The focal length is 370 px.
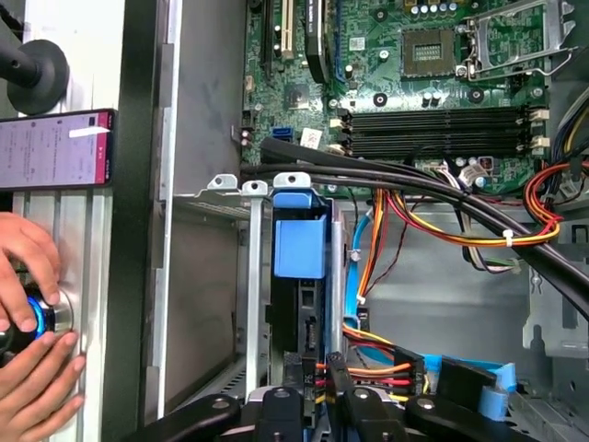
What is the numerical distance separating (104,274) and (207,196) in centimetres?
23.7

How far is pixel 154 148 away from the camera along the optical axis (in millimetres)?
169

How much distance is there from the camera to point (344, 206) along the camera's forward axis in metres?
0.312

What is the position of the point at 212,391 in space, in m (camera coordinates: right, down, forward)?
(-0.050, 0.100, 0.218)

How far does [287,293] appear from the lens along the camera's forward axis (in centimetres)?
16.9

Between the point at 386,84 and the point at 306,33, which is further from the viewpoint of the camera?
the point at 386,84

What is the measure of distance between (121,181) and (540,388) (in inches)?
12.70

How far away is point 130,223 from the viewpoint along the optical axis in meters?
0.166

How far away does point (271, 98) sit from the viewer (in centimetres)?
32.3

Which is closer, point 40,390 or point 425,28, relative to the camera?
point 425,28

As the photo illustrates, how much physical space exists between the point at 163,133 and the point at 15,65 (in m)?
0.312

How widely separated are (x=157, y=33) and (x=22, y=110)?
1.059 feet

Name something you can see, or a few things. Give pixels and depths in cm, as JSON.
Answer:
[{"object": "round lit knob", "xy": [41, 314], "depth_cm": 34.7}, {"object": "phone", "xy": [55, 148], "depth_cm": 37.3}]

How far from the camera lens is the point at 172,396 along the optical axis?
19.8cm

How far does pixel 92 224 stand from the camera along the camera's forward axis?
371 millimetres

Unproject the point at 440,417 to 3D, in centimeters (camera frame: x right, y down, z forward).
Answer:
(3.9, 5.2, 9.7)

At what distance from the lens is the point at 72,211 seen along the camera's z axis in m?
0.378

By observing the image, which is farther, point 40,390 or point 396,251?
point 40,390
